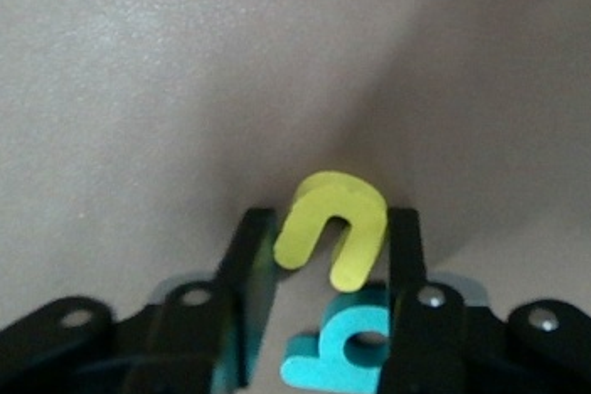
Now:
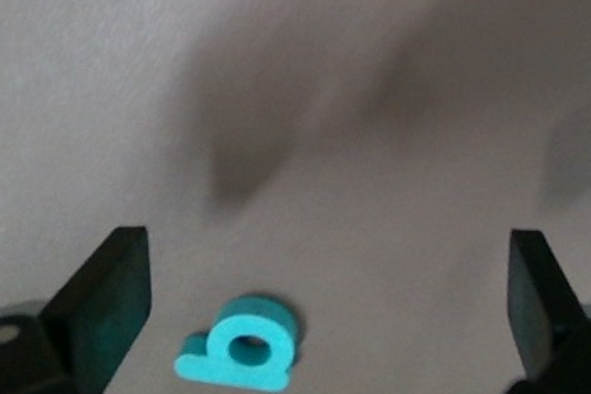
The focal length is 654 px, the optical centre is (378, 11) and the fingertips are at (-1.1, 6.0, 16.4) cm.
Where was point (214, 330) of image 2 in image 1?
[328, 327]
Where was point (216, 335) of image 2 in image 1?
[330, 332]
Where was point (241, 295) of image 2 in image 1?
[351, 290]
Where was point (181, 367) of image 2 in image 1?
[287, 372]
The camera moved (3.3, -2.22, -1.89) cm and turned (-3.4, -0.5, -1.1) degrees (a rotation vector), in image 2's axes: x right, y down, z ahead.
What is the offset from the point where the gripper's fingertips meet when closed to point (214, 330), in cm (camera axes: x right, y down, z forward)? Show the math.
Match in image 1: (328, 327)
Lens distortion: small
Corrected for the turn = (328, 327) rotated by (3.4, 0.5, 1.1) degrees = (329, 279)
Shift in x = 329 - 214 = 115 px
Pixels from centre = 329 - 378 = -49 px
Depth = (focal length × move right - pixels from centre × move ahead) / shift = (654 × 3.3 - (-49) × (-1.89)) / 115 = (2158.2 - 92.61) / 115 = 2065.59 / 115 = 18.0 cm
Right of the camera = (x - centre x) × depth / focal length = (214 - 378) × 18.0 / 654 = -4.5 cm
Down from the camera = (y - centre y) × depth / focal length = (330 - 11) × 18.0 / 654 = 8.8 cm
Offset = (right, down, depth) - fingertips = (-4.5, 8.8, 18.0) - (-1.1, 6.0, 16.4) = (-3.4, 2.8, 1.6) cm
Would closing now pinch that exact spot? no
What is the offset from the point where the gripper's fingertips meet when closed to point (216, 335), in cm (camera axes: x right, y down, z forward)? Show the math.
Match in image 1: (330, 332)
Lens distortion: small
Corrected for the turn = (330, 332) rotated by (3.4, 0.5, 1.1) degrees = (331, 284)
Shift in x = 331 - 216 = 115 px
Pixels from centre = 331 - 378 = -47 px
Depth = (focal length × move right - pixels from centre × move ahead) / shift = (654 × 3.3 - (-47) × (-1.89)) / 115 = (2158.2 - 88.83) / 115 = 2069.37 / 115 = 18.0 cm
Right of the camera = (x - centre x) × depth / focal length = (216 - 378) × 18.0 / 654 = -4.5 cm
Down from the camera = (y - centre y) × depth / focal length = (335 - 11) × 18.0 / 654 = 8.9 cm
Offset = (right, down, depth) - fingertips = (-4.5, 8.9, 18.0) - (-1.1, 6.0, 16.4) = (-3.4, 2.9, 1.6) cm
Would closing now pinch that exact spot? no
